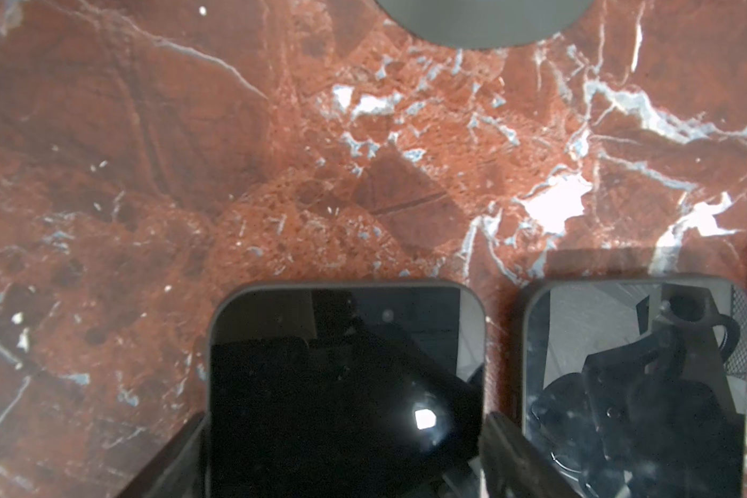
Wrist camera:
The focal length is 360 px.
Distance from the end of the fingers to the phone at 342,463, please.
0.5 cm

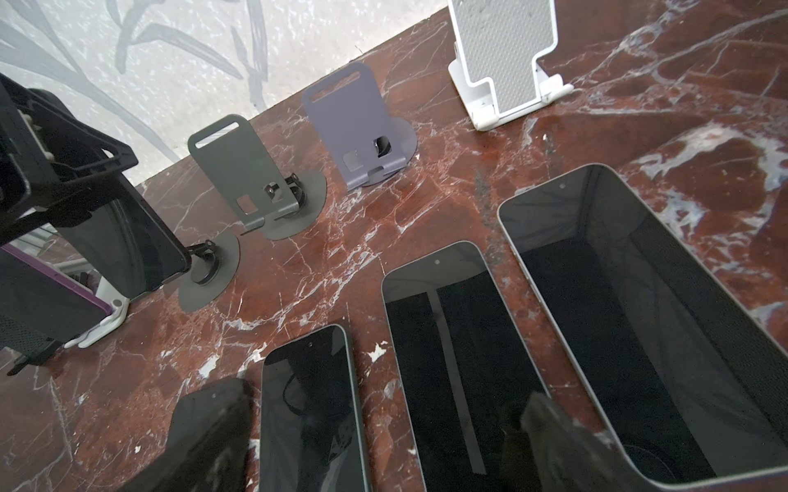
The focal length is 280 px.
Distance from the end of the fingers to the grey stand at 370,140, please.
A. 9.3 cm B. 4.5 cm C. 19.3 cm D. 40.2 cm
C

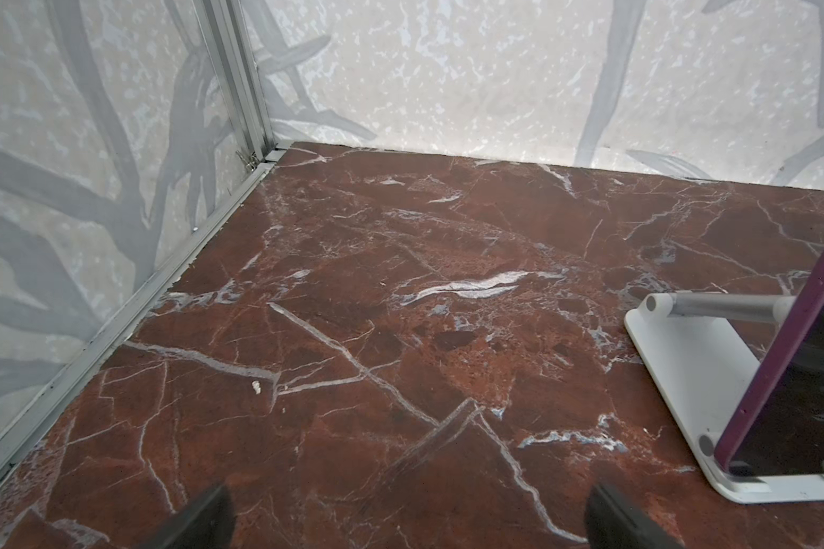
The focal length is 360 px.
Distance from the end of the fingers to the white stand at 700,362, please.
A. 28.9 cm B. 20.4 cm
B

